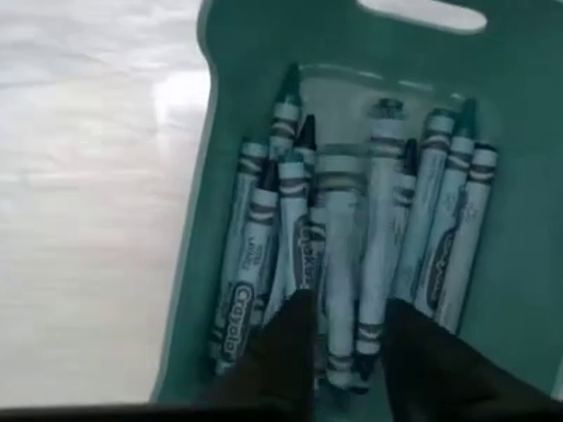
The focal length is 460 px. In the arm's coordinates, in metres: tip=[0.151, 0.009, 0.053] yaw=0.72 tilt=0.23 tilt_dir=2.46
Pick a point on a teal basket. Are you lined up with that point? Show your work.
Teal basket: at (556, 196)
Going straight down, the gripper lands at: (345, 280)
Gap right in the image ≈ 0.059 m
Gap up in the image ≈ 0.028 m
Image right, in the arm's axes = (cos(yaw), sin(yaw)) = (cos(0.72), sin(0.72)) = (0.752, 0.659)
Image up, in the arm's axes = (-sin(yaw), cos(yaw)) = (-0.659, 0.752)
Move = gap right × image right + gap up × image up = 0.059 × (0.752, 0.659) + 0.028 × (-0.659, 0.752) = (0.026, 0.060) m
New position = tip + move = (0.151, 0.009) + (0.026, 0.060) = (0.177, 0.069) m
Distance to move = √(0.026² + 0.060²) = 0.065 m
Lined up (within 0.02 m)? 0.065 ≥ 0.02, so no
